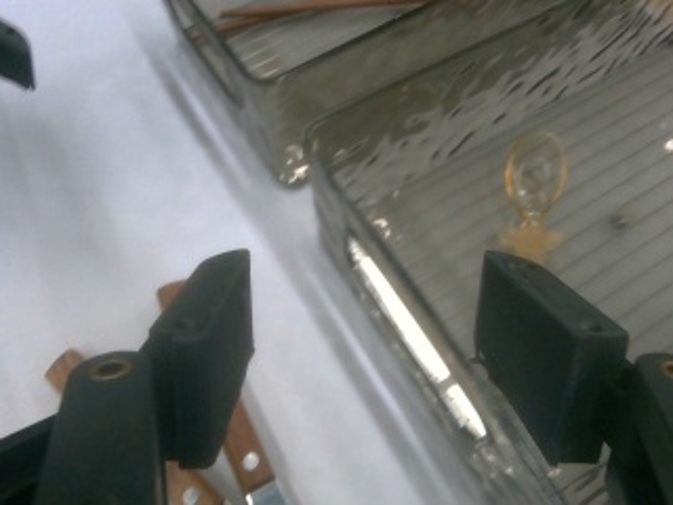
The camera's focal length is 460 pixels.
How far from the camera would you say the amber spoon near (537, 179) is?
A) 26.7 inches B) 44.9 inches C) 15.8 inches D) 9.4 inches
D) 9.4 inches

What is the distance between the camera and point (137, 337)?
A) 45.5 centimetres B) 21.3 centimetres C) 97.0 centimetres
B) 21.3 centimetres

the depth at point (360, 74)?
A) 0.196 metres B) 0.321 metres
A) 0.196 metres

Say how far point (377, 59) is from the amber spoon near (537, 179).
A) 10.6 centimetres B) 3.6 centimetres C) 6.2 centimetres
A) 10.6 centimetres

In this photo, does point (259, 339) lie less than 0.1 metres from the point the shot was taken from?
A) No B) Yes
A) No

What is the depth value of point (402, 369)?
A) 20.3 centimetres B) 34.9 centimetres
A) 20.3 centimetres

